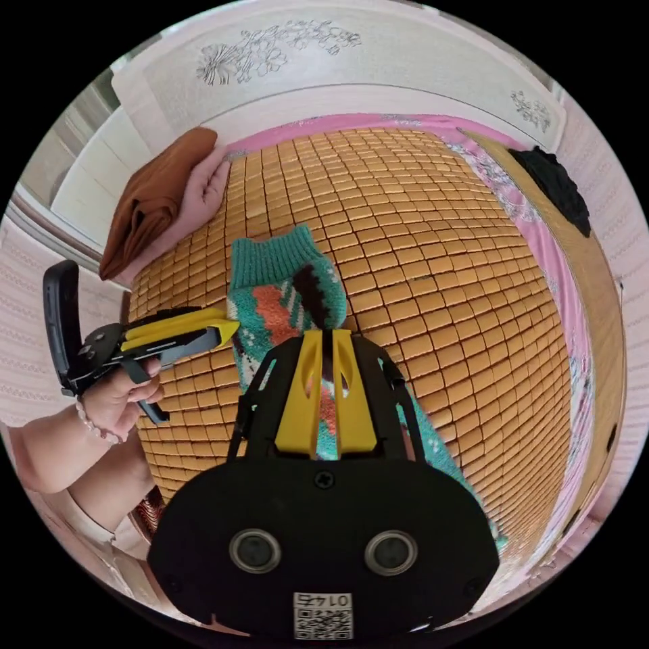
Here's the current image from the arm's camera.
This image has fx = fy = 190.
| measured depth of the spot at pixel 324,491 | 4.1 centimeters |
